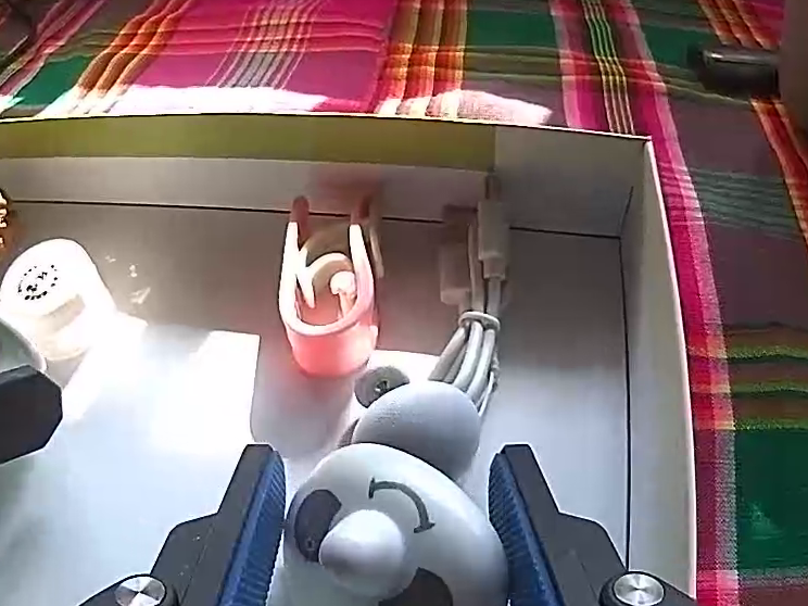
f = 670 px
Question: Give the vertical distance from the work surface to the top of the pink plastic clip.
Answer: Its top is 2.0 centimetres up.

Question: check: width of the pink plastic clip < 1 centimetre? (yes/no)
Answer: No

